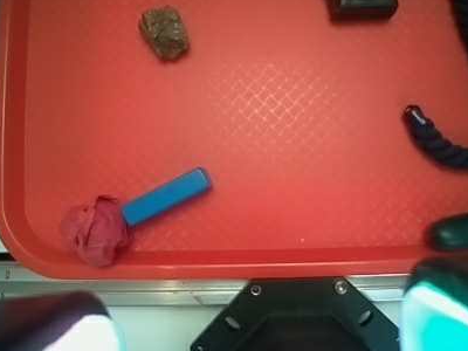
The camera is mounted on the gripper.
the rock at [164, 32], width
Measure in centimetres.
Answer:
About 3.2 cm.
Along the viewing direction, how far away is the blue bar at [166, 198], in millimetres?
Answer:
About 271 mm.
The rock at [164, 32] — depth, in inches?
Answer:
About 11.1 in.
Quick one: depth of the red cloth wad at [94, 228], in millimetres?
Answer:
About 261 mm.
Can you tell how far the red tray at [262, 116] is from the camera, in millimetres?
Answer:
About 293 mm.
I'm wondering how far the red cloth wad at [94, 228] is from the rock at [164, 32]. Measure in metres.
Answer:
About 0.150 m.
